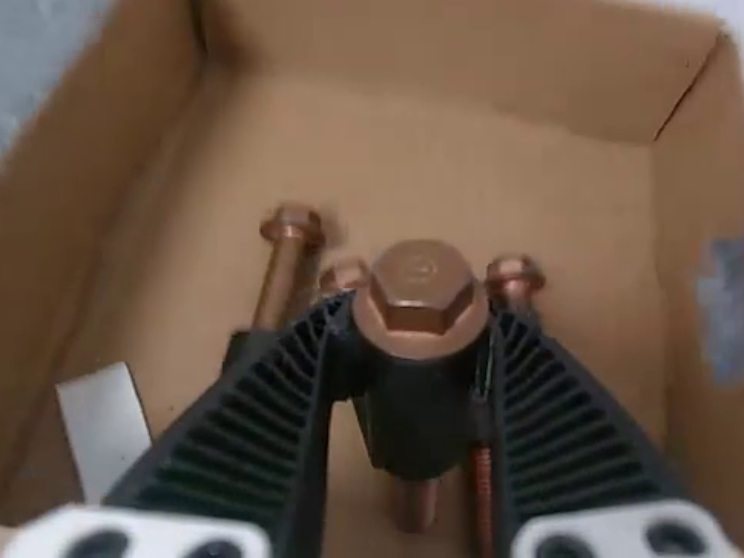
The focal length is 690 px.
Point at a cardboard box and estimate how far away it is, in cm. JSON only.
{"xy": [493, 112], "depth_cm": 28.2}
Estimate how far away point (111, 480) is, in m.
0.18
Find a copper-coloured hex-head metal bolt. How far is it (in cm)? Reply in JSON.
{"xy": [513, 278], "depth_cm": 22.6}
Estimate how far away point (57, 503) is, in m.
0.18
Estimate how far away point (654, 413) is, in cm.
22.7
